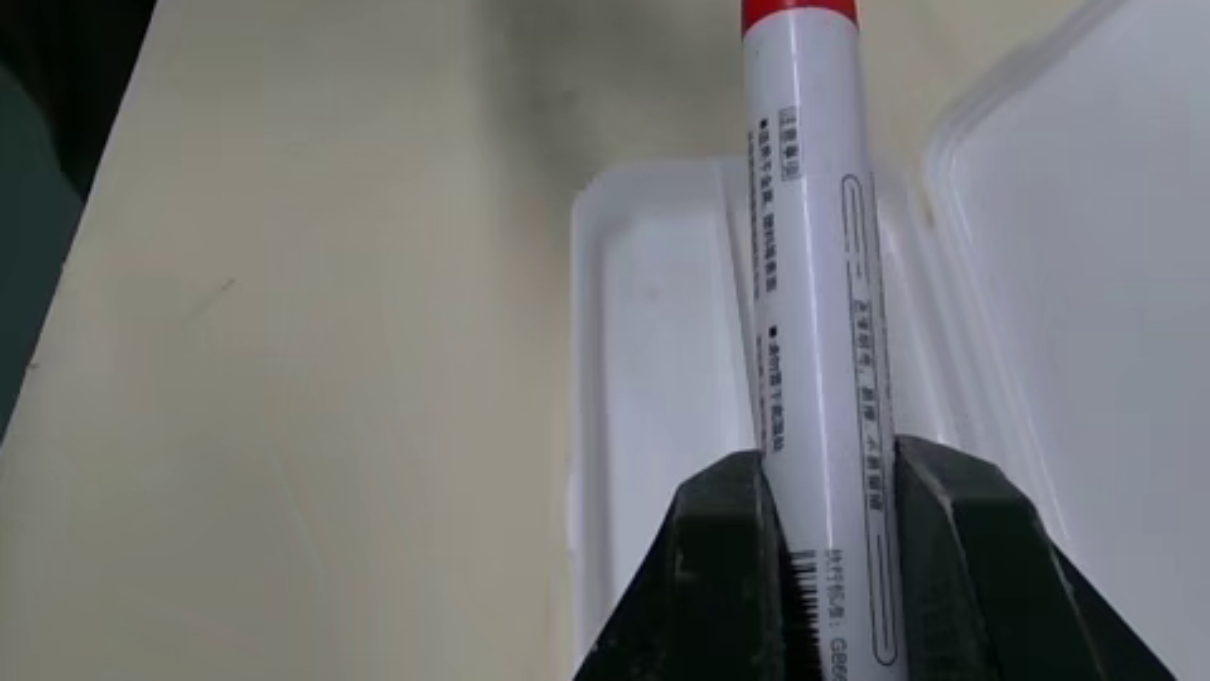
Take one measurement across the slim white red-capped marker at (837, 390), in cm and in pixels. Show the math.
Real span ≈ 1.3 cm
Edges: (761, 395), (889, 387)
Span in the image = √((889 − 761)² + (395 − 387)²) = 128 px
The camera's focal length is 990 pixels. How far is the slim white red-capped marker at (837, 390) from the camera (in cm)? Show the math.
Distance = focal length × real span / span in the image = 990 × 1.3 / 128 = 10.1 cm
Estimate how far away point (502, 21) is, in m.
0.31
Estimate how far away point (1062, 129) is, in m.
0.22
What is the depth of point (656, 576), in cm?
7.4
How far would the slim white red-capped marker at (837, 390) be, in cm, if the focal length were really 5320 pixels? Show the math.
Distance = focal length × real span / span in the image = 5320 × 1.3 / 128 = 54.0 cm
